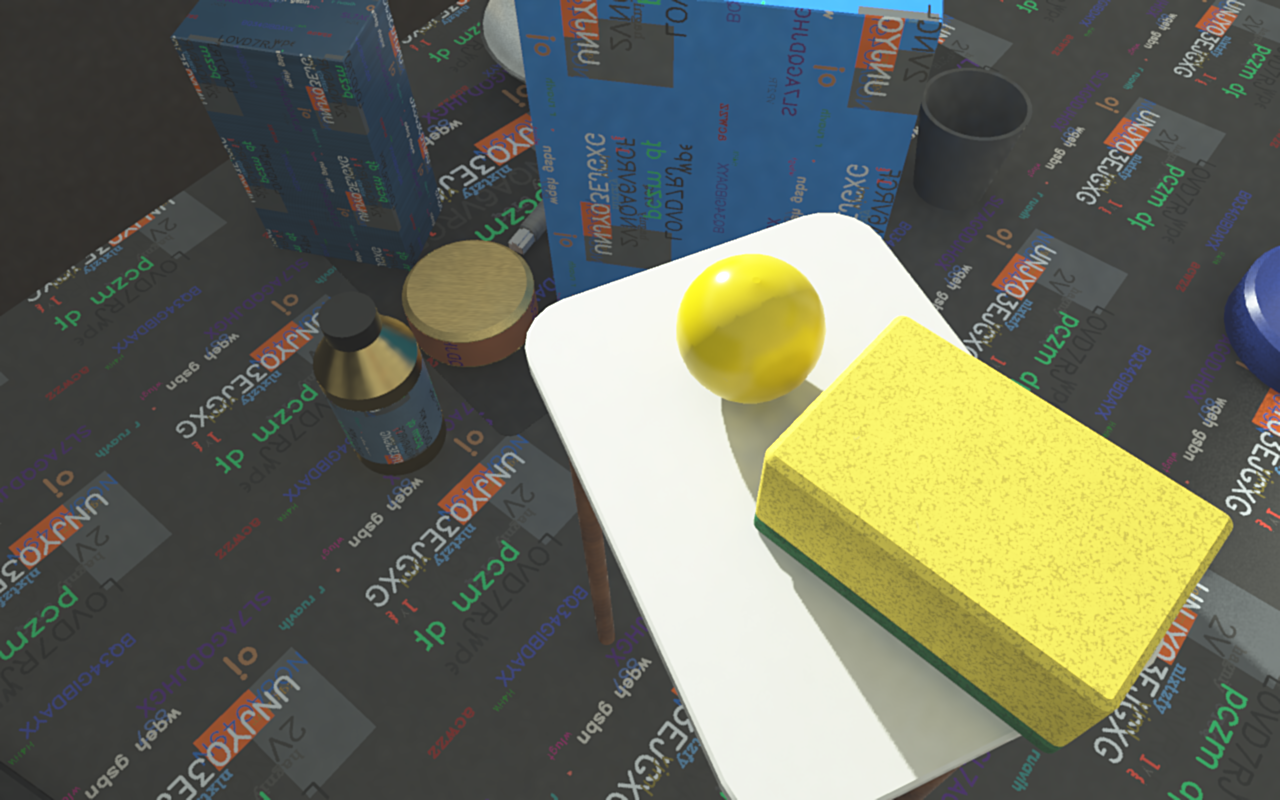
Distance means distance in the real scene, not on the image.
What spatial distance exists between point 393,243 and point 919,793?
18.14 inches

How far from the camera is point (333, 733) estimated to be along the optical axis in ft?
1.648

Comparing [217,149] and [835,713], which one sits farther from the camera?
[217,149]

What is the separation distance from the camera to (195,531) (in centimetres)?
56.7

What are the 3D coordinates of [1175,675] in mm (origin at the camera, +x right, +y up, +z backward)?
(283, -146, -510)

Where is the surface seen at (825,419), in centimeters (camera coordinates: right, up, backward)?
(4.6, -0.5, -23.8)

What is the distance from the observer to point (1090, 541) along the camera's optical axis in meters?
0.219

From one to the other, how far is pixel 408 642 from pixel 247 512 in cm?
13.3

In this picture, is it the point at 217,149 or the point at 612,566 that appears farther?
the point at 217,149

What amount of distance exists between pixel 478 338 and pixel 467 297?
0.104 ft

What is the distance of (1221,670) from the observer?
51.1 cm

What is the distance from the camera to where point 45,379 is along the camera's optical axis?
2.066 ft

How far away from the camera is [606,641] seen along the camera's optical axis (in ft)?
1.707

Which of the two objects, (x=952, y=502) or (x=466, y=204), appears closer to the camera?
(x=952, y=502)

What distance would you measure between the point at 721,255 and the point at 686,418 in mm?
65

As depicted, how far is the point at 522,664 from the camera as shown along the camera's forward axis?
520mm

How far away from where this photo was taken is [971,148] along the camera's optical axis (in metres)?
0.635
